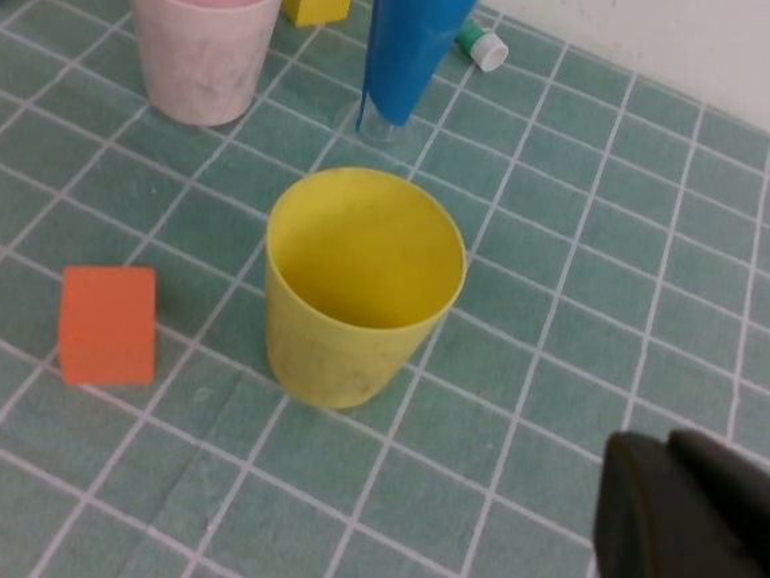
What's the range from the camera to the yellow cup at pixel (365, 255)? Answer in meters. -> 0.36m from the camera.
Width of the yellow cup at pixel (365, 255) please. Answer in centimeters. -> Around 7cm, I'd say.
